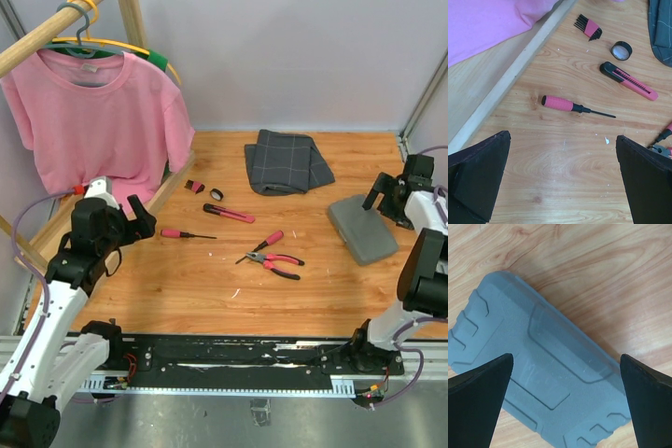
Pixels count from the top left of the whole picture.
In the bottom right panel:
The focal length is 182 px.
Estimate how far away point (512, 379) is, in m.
0.18
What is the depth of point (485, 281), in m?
0.16
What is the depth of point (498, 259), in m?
0.20
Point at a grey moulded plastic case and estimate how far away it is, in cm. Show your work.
Pixel: (537, 382)
Edge pixels: (465, 307), (616, 428)
Size in the image = sqrt((616 - 465)**2 + (428 - 307)**2) = 193 px
Actual size ~ 19.0 cm
Depth = focal length * actual size / size in the image = 182 * 19.0 / 193 = 17.9 cm
